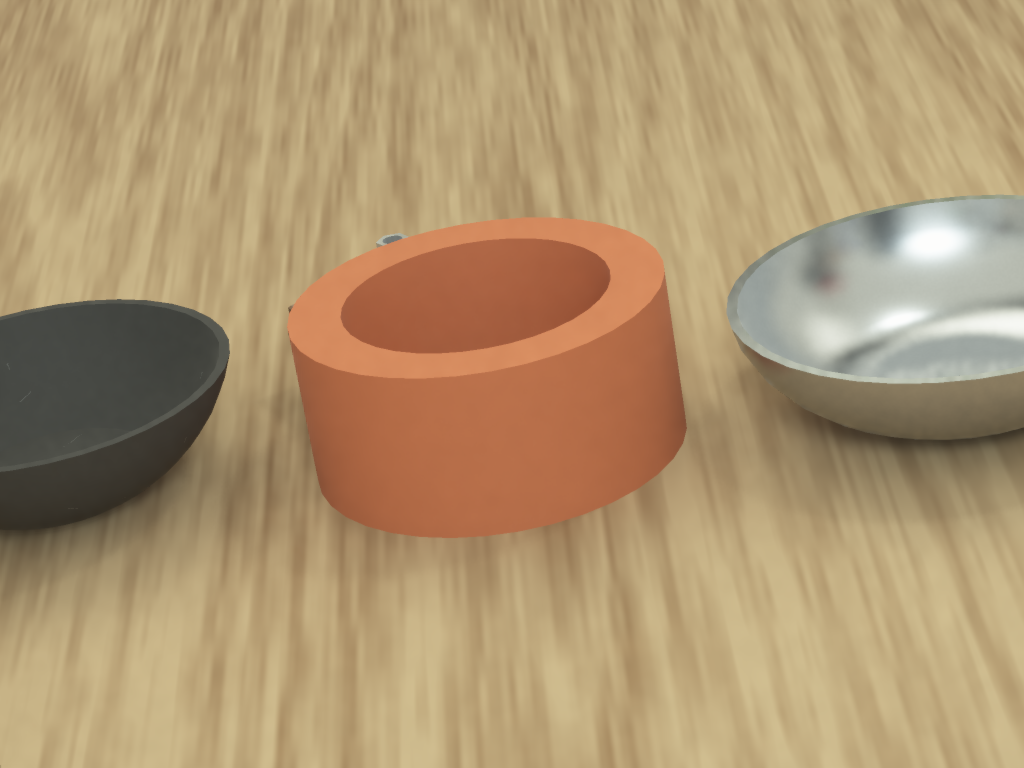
Q1. Could you tell me how far apart pixel x=509, y=206 and pixel x=869, y=40 really are? Tell me briefly.
A1. 7.0 inches

Q2. Could you figure out which of pixel x=489, y=328 and pixel x=869, y=40 is farther away? Tell me briefly.
A2. Farther: pixel x=869, y=40

Q3. Estimate the camera's range to pixel x=559, y=209. Tell me briefly.
A3. 40.2 inches.

Q4. depth from camera for pixel x=14, y=374
Tell me briefly.
A4. Somewhere near 36.1 inches.

Q5. Between pixel x=559, y=209 and pixel x=716, y=714, how far is it? Tell me briefly.
A5. My estimate is 13.2 inches.

